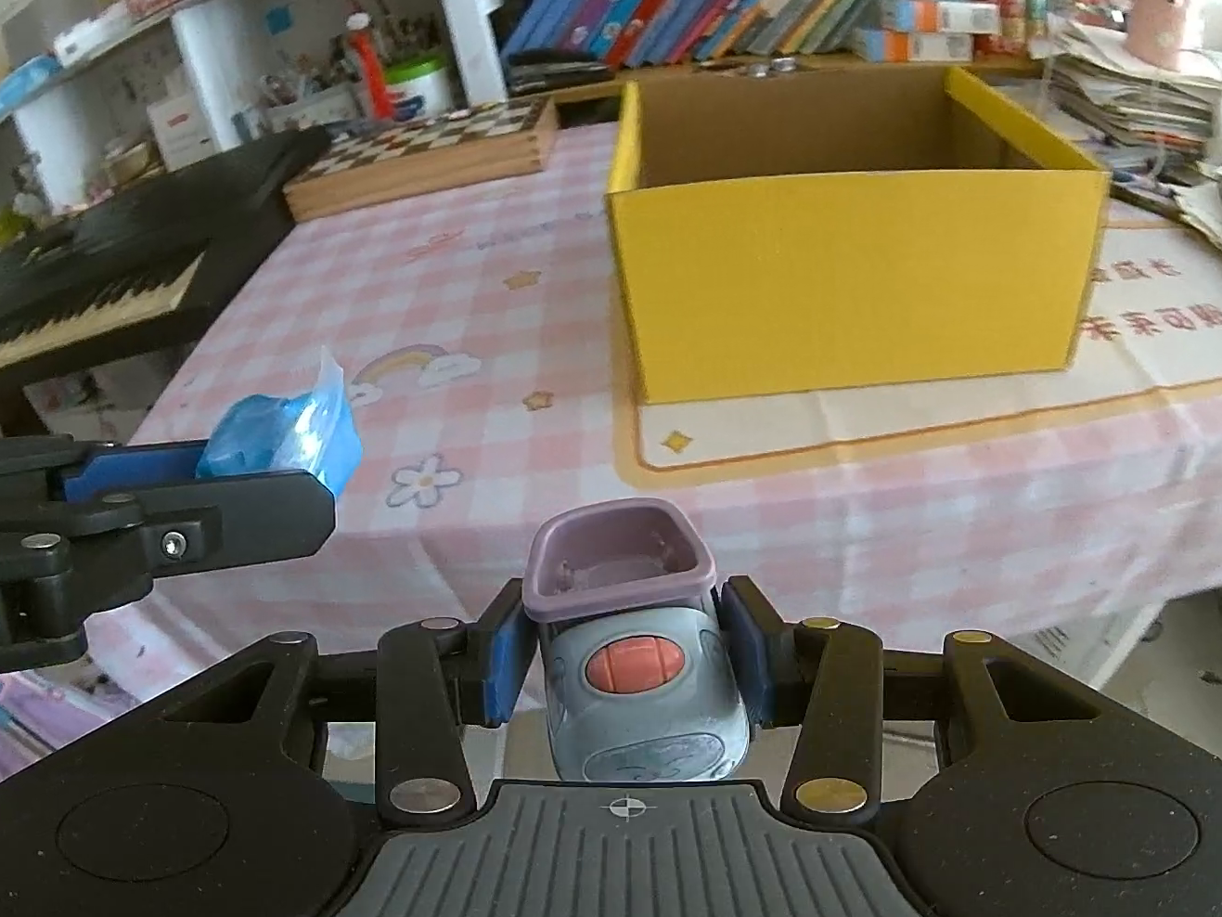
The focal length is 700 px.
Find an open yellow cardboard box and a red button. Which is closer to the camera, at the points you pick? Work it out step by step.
Open yellow cardboard box: at (852, 268), depth ≈ 29.5 cm
Red button: at (634, 653), depth ≈ 10.8 cm
Depths: 10.8 < 29.5
Answer: red button
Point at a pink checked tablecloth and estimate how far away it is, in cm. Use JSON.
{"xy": [462, 315], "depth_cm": 45.7}
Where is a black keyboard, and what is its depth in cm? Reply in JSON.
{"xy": [63, 287], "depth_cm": 65.8}
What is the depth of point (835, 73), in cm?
41.8
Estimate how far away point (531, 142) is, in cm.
62.4
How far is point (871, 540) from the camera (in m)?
0.310
